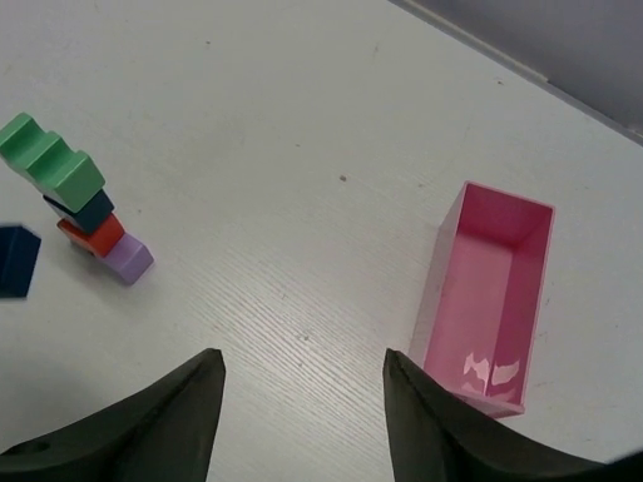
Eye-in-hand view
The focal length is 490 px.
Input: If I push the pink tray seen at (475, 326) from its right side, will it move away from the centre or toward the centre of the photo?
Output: toward the centre
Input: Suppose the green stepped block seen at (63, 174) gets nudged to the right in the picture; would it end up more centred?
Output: yes
